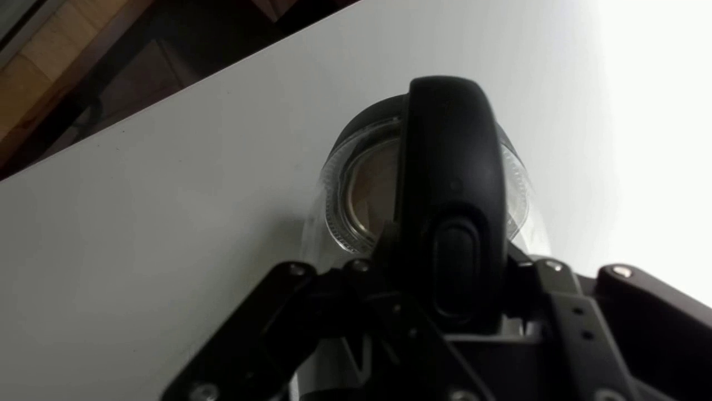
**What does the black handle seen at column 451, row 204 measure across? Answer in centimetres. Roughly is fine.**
That'd be about 4 cm.

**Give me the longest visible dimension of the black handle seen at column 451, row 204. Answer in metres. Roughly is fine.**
Best guess, 0.09 m.

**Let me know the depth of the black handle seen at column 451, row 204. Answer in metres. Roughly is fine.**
The black handle seen at column 451, row 204 sits about 0.13 m away.

